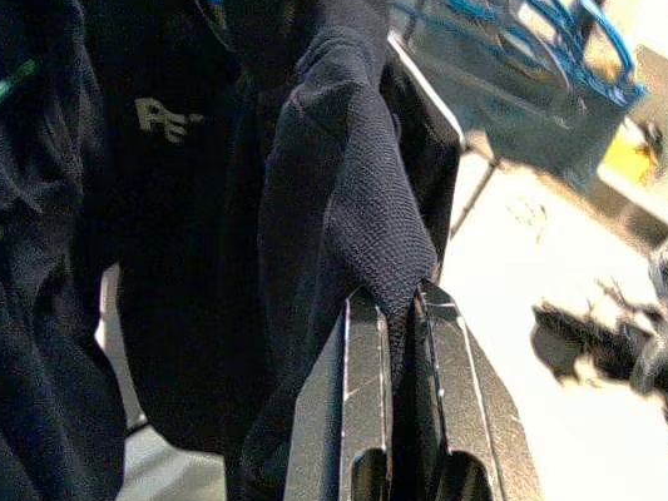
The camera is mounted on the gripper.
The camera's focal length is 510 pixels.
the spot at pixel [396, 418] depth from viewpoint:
7.8 centimetres.
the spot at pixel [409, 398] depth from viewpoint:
7.9 centimetres.
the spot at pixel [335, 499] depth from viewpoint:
5.9 centimetres.
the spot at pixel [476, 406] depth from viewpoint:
6.8 centimetres.
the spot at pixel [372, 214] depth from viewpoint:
9.7 centimetres.
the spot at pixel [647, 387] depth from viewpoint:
42.9 centimetres.
